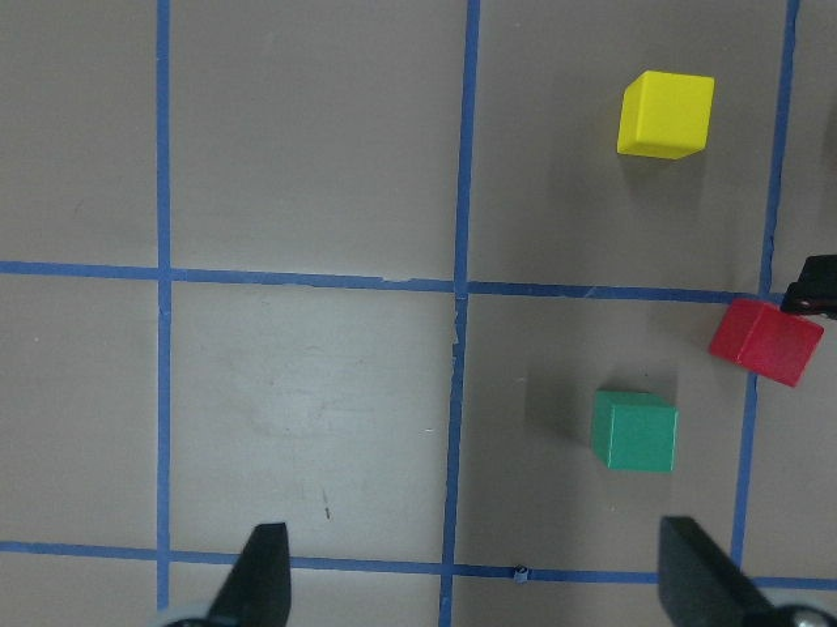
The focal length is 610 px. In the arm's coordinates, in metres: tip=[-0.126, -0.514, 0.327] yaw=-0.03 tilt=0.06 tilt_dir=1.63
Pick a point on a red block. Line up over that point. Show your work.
Red block: at (760, 338)
Going straight down, the gripper lands at: (443, 363)
Error right in the picture: about 0.230 m
Error up in the picture: about 0.020 m
Picture right, in the arm's axes = (cos(yaw), sin(yaw)) = (cos(-0.03), sin(-0.03)) = (1.000, -0.030)
Picture up, in the arm's axes = (-sin(yaw), cos(yaw)) = (0.030, 1.000)
Move = error right * picture right + error up * picture up = 0.230 * (1.000, -0.030) + 0.020 * (0.030, 1.000) = (0.231, 0.013) m
Goal = tip + move = (-0.126, -0.514) + (0.231, 0.013) = (0.105, -0.501) m
Length of the move = sqrt(0.231^2 + 0.013^2) = 0.231 m
Lined up already (within 0.02 m)? 0.231 >= 0.02, so no
